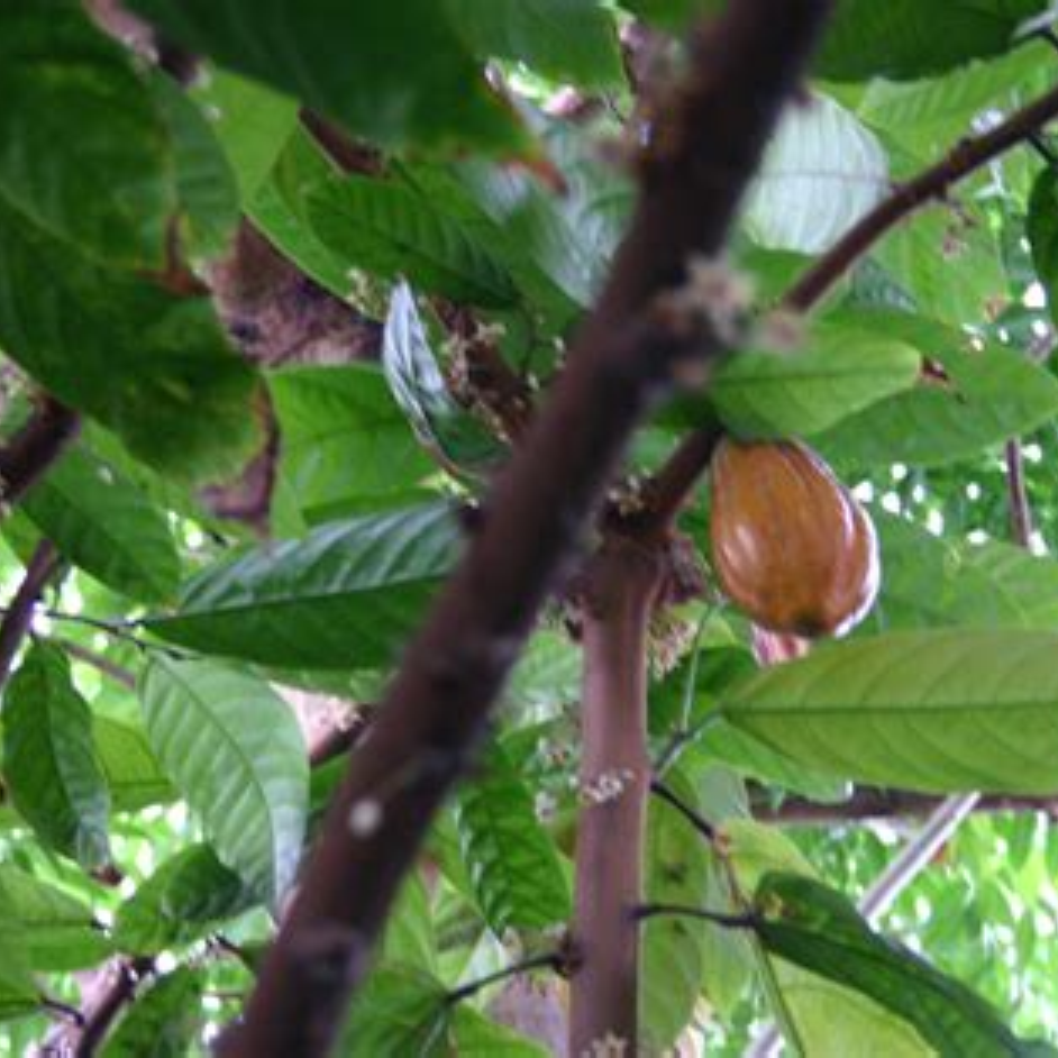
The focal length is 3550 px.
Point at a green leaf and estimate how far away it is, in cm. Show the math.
Pixel: (321, 594)
Endpoints: (163, 638), (456, 550)
Span in pixels = √((456 - 163)² + (638 - 550)²) = 306 px
Real span ≈ 18.7 cm
Distance = focal length × real span / span in pixels = 3550 × 18.7 / 306 = 216.9 cm
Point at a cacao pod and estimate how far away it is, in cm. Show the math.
Pixel: (790, 540)
Endpoints: (732, 443), (844, 631)
Span in pixels = √((844 - 732)² + (631 - 443)²) = 219 px
Real span ≈ 13.1 cm
Distance = focal length × real span / span in pixels = 3550 × 13.1 / 219 = 212.4 cm
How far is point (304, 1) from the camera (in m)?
1.33
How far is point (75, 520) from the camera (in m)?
2.24
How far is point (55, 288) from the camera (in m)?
1.78
